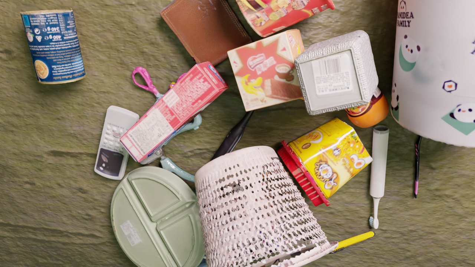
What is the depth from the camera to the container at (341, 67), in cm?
45.7
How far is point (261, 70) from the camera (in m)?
0.472
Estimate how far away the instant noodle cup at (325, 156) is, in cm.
59.4
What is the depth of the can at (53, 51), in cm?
55.5
